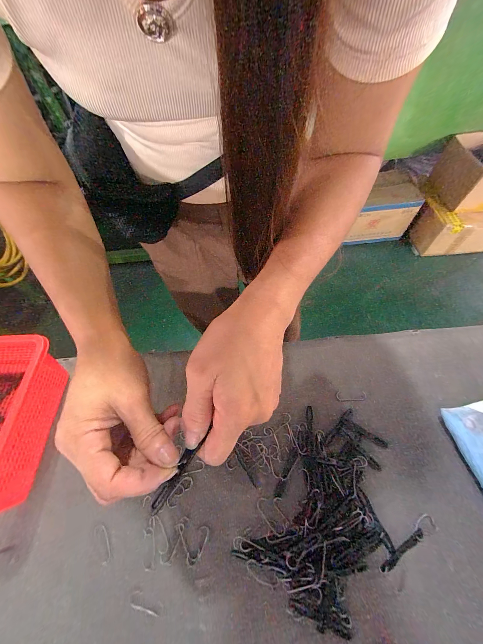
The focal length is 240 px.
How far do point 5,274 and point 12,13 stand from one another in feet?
4.287

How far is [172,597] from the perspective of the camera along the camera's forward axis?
0.936ft

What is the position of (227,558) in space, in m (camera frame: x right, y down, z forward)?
(-0.017, 0.292, 0.298)

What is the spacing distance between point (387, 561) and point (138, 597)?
0.979 feet

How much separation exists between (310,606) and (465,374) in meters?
0.394

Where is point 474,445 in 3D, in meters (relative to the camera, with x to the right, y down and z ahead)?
(0.307, 0.163, 0.318)

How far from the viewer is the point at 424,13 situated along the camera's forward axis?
0.476ft

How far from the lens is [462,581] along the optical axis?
274 millimetres

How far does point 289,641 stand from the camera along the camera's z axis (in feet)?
0.862

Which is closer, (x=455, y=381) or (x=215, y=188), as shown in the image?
(x=215, y=188)

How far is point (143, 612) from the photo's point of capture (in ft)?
0.922

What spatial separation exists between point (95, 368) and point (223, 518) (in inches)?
11.13

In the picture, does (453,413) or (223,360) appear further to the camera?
(453,413)

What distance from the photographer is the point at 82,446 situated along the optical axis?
149 mm

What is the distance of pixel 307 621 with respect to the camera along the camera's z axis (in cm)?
26.6

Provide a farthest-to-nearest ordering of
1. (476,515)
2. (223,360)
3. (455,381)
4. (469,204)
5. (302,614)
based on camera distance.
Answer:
(469,204) → (455,381) → (476,515) → (302,614) → (223,360)

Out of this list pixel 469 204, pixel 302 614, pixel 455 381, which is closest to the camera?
pixel 302 614

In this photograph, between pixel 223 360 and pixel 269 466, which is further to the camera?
pixel 269 466

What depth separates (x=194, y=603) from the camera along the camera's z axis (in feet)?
0.926

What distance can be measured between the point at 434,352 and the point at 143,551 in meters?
0.534

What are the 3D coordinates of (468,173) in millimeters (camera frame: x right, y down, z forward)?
(1058, -691, 1126)

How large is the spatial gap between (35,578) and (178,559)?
18.1 cm

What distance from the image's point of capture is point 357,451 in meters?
0.343
